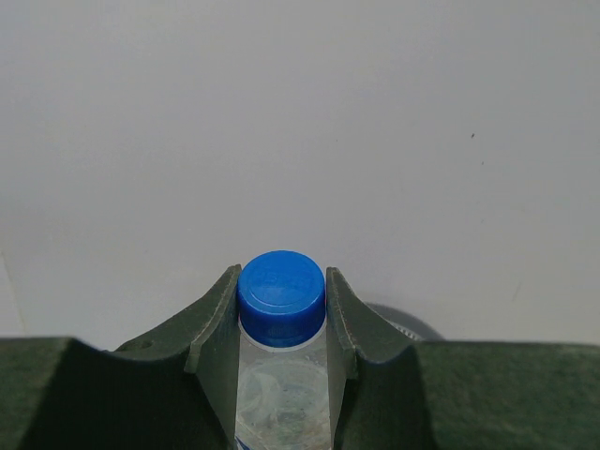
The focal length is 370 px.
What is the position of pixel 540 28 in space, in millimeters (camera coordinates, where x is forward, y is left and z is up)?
(312, -204, 173)

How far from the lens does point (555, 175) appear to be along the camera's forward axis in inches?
13.99

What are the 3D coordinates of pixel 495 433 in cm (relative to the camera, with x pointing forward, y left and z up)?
(2.9, -1.6, -1.6)

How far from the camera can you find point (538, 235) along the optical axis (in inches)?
14.97

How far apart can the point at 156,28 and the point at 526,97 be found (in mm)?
360

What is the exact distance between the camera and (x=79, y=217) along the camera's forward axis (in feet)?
1.479

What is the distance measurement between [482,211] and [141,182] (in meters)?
0.377

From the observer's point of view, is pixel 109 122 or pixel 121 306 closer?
pixel 109 122

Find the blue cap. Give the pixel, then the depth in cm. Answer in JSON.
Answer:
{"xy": [280, 293], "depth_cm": 12.1}

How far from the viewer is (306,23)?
1.118 feet

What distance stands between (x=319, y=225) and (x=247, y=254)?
9.5cm

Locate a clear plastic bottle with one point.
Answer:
(281, 394)

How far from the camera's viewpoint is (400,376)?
43 mm

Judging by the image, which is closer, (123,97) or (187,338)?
(187,338)

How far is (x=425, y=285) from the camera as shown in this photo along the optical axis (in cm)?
42.1

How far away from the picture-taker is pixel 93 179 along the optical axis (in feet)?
1.406

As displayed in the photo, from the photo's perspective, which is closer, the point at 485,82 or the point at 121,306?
the point at 485,82

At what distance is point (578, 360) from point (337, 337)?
0.059 meters

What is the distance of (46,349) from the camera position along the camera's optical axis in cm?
3.6
